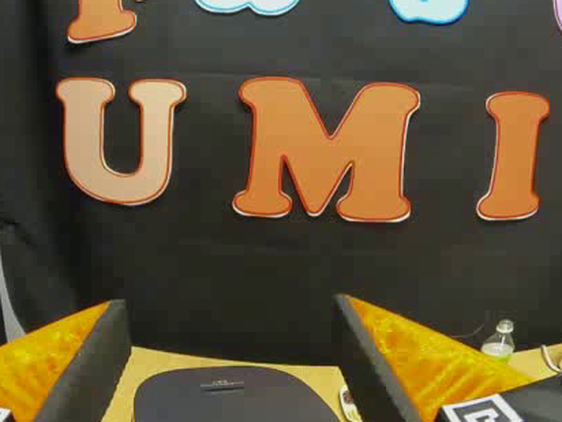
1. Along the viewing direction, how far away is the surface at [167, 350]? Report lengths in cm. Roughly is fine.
103 cm
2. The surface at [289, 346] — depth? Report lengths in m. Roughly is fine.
0.99 m
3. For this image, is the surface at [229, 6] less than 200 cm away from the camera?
Yes
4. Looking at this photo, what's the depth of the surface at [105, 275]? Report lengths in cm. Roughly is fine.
100 cm
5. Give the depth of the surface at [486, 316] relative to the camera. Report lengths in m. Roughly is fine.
0.94 m
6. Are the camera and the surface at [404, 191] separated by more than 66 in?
No
